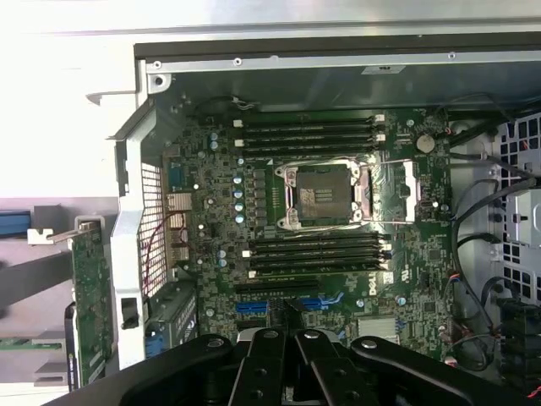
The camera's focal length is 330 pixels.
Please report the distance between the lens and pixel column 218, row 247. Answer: 14.1 inches.
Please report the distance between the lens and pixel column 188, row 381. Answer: 3.6 inches.
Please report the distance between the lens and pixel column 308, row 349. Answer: 3.9 inches.
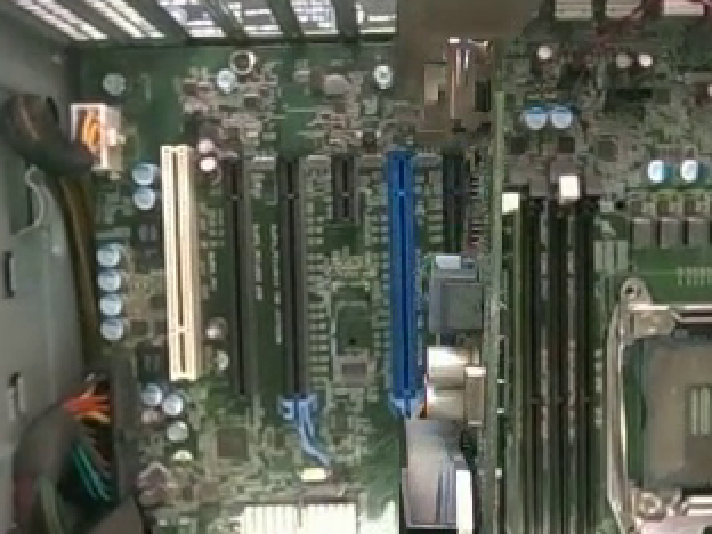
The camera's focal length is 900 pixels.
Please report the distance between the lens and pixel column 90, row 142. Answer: 12.3 inches.
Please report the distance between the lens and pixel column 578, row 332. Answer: 13.2 inches.
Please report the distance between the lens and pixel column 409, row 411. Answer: 13.2 inches.
